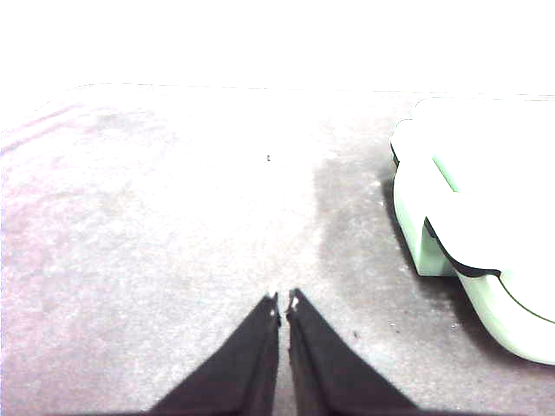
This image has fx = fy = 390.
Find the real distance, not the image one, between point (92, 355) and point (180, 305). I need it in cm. My estimate is 6.0cm.
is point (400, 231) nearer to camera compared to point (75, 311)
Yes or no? No
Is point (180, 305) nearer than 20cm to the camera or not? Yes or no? No
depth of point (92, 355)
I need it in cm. That's 23.9cm.
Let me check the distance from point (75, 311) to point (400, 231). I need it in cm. roughly 26.1cm
